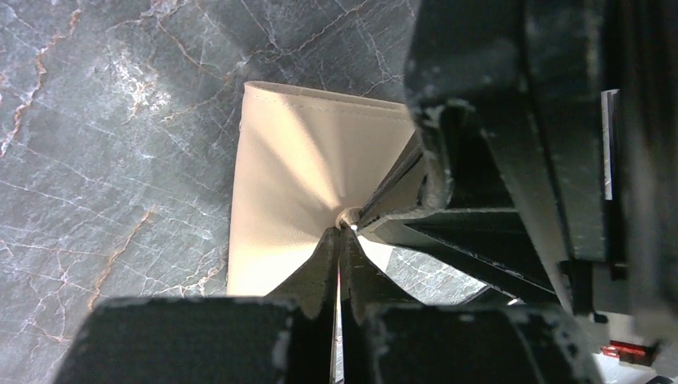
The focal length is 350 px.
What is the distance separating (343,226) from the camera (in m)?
0.146

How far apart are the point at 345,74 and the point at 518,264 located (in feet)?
0.298

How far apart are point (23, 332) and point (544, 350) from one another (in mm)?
202

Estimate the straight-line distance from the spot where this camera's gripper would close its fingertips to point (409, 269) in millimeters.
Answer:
71

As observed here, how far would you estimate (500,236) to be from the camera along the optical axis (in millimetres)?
98

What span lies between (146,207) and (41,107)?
4.7cm

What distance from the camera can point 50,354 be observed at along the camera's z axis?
0.158 metres

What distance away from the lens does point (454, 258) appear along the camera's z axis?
0.122m

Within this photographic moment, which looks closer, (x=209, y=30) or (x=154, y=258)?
(x=209, y=30)

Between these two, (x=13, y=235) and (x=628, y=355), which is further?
(x=13, y=235)

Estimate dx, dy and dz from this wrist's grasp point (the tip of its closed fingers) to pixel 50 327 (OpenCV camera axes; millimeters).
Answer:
(-128, 41, 2)

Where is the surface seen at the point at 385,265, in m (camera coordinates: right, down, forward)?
(0.023, 0.040, 0.193)

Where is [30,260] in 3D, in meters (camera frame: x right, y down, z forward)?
(-0.123, 0.026, 0.134)

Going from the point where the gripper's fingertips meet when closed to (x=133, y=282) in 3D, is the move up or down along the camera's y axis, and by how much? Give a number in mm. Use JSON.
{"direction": "down", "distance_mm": 21}

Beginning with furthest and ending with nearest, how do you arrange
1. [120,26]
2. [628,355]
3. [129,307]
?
1. [120,26]
2. [628,355]
3. [129,307]

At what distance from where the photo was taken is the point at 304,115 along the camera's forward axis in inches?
5.02

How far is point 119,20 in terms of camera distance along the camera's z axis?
10.6 centimetres

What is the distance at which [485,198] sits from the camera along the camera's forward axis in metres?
0.064

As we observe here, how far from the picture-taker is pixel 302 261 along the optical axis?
0.503 feet

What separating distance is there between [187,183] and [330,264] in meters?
0.073

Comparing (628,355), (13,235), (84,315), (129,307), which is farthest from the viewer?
(84,315)

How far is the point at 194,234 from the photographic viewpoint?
0.150 m

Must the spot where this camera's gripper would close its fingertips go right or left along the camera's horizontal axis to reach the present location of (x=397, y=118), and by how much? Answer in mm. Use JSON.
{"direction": "right", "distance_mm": 24}

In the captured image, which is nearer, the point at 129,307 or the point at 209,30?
the point at 129,307

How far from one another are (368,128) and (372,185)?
2.4 centimetres

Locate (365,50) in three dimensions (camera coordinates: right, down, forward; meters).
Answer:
(0.008, -0.055, 0.133)

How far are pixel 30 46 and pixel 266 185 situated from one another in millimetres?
83
